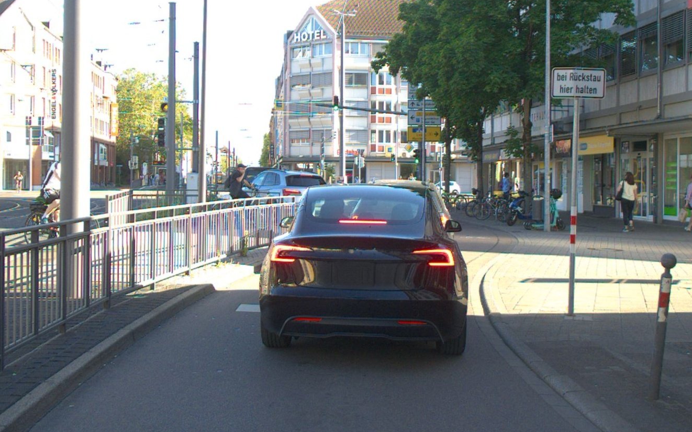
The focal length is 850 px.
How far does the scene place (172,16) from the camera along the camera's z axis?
1004 inches

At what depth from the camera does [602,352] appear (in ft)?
24.8

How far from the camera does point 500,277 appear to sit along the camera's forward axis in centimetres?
1321

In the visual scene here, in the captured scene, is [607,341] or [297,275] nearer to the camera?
[297,275]

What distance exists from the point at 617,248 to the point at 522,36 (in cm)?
1234

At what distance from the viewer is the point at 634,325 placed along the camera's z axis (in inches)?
355

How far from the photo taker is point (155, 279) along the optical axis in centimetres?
1017

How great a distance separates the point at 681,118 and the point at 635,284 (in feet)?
45.8

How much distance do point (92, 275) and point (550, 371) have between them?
4302mm

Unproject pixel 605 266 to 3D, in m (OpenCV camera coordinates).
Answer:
(4.52, 0.84, 15.04)

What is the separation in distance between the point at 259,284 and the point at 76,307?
4.29 metres

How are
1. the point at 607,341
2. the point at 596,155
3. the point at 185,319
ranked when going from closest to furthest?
the point at 607,341 → the point at 185,319 → the point at 596,155

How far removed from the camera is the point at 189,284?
35.3 ft

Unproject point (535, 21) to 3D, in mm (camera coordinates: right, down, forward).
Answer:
(6146, -6042, 27514)

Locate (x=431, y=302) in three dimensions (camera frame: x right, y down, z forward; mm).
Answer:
(692, 666, 6976)

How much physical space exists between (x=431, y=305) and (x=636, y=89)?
89.8 feet

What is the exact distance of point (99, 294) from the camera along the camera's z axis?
8.40 meters

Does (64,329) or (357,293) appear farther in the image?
(64,329)

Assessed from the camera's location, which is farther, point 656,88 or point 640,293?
point 656,88

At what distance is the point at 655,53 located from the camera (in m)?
31.5

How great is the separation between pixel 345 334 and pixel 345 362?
240 mm

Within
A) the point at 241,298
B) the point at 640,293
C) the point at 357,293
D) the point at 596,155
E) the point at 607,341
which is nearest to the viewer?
the point at 357,293

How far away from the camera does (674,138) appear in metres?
29.7
